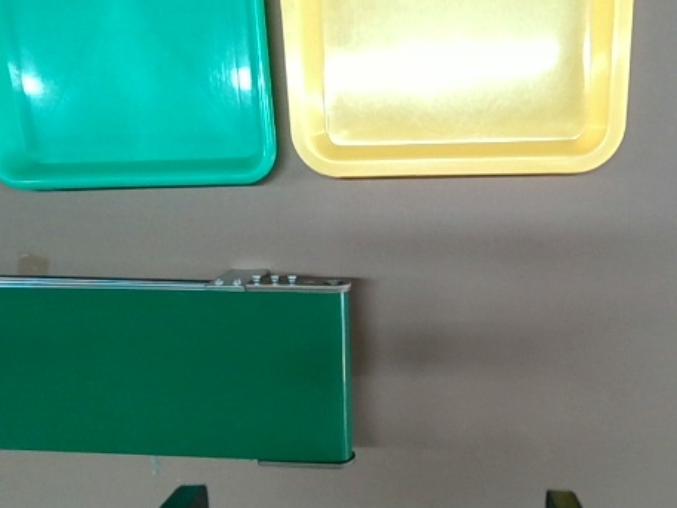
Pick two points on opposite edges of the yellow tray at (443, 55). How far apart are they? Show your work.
Actual size ~ 26.5 cm
Edge pixels: (286, 57), (628, 57)
Size in the image = 628 - 286 = 342 px
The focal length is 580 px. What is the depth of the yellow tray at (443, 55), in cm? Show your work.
Depth = focal length * actual size / size in the image = 580 * 26.5 / 342 = 44.9 cm
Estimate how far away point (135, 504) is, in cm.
58.7
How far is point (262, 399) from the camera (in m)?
0.475
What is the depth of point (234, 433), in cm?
48.3
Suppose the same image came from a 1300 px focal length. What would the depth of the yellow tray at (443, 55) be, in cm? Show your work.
Depth = focal length * actual size / size in the image = 1300 * 26.5 / 342 = 100.7 cm
